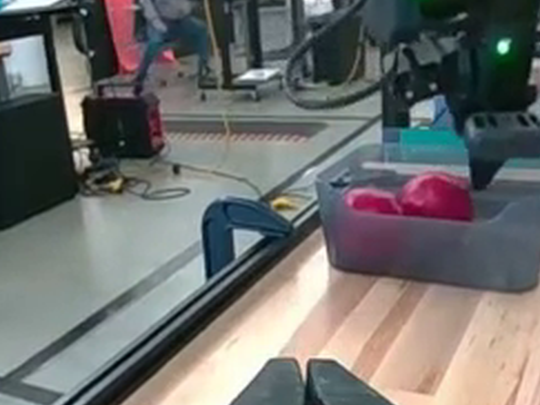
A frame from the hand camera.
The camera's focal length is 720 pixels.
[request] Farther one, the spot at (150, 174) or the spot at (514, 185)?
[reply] the spot at (150, 174)
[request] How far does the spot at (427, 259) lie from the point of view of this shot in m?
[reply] 0.60 meters
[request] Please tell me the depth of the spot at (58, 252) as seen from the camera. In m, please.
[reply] 3.32 meters
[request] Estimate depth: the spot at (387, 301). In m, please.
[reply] 0.57 meters
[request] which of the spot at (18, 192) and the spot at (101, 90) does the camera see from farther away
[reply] the spot at (101, 90)
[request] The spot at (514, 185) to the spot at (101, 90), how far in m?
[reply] 4.50 meters
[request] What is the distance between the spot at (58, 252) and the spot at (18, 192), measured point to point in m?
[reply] 0.64 meters
